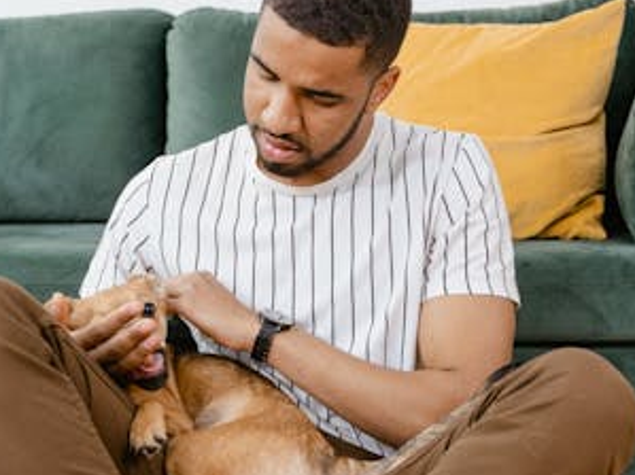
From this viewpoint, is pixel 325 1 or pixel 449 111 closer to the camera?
pixel 325 1

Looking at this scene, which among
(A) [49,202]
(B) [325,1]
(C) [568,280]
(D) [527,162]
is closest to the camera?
(B) [325,1]

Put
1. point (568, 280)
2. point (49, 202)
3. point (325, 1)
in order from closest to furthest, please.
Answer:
point (325, 1) < point (568, 280) < point (49, 202)

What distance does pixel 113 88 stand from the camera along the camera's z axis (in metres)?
2.69

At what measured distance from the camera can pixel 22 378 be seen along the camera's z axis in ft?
3.88

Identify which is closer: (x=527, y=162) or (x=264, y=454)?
(x=264, y=454)

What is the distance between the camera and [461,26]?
248cm

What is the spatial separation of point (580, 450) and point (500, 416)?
87 mm

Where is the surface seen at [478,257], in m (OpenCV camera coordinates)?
(0.20, 0.03, 1.44)

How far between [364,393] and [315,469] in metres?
0.10

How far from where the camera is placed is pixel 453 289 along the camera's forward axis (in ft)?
4.69

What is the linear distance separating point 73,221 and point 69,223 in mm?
18

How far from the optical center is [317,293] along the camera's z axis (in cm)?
148

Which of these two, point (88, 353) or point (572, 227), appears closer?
point (88, 353)

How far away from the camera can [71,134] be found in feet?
8.79

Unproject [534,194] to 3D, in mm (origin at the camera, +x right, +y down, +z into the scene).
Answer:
(410, -82, 2229)

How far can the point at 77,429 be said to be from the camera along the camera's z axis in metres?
1.20

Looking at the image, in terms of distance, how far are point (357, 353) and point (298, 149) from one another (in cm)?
26

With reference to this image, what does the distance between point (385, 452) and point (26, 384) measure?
0.47 metres

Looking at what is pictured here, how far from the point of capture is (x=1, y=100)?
2727mm

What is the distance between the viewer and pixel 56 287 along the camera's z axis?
2.05 meters

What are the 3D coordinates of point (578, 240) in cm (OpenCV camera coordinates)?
(48, 1, 217)

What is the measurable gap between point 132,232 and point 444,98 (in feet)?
3.08
